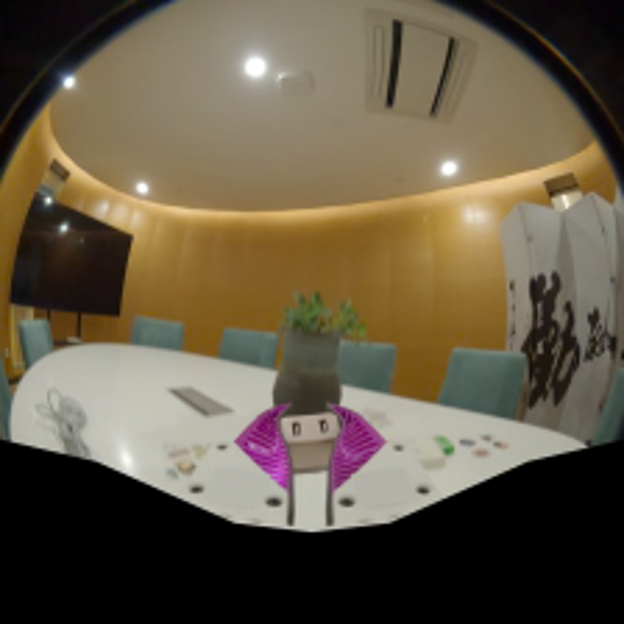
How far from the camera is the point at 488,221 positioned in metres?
2.01

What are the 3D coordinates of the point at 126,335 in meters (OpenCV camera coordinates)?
(-2.487, 0.329, 2.543)

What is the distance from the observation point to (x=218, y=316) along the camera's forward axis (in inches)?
126.51

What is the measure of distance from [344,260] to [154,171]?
2.67 metres

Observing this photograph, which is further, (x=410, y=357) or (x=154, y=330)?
(x=410, y=357)

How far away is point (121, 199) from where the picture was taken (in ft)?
7.75

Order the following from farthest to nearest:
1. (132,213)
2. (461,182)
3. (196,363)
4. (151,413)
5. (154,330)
1. (132,213)
2. (461,182)
3. (154,330)
4. (196,363)
5. (151,413)

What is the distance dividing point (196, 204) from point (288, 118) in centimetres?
200.9

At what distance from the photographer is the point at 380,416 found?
2.490 feet

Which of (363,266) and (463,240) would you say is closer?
(463,240)

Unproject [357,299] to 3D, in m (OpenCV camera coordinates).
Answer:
(0.538, -0.138, 2.850)

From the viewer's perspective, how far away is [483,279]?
2.06 meters

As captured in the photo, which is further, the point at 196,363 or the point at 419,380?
the point at 419,380

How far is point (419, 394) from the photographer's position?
92.98 inches

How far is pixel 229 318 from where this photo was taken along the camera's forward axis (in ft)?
10.55

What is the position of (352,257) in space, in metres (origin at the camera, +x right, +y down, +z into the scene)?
(0.494, -0.660, 2.942)

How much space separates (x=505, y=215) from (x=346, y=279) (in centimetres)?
212.4

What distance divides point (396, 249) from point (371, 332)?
1.02 meters

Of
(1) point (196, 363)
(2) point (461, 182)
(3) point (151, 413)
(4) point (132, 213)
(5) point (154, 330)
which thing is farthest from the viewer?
(4) point (132, 213)

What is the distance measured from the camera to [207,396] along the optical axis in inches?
30.93

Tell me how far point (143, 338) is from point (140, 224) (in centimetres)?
207.1

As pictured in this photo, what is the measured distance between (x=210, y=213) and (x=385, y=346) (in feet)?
10.60

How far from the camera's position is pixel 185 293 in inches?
122.97
